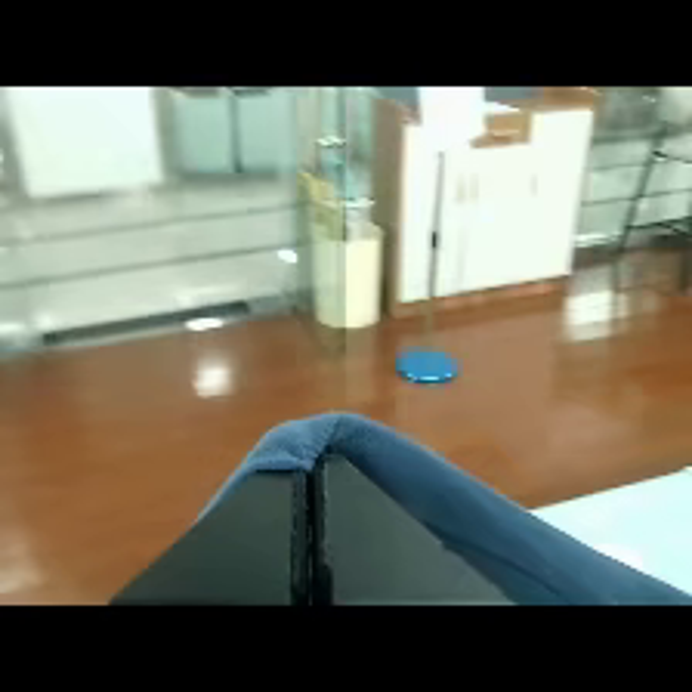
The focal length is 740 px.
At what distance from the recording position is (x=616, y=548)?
1.006 metres

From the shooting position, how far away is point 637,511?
1.070 m

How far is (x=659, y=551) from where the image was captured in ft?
3.287
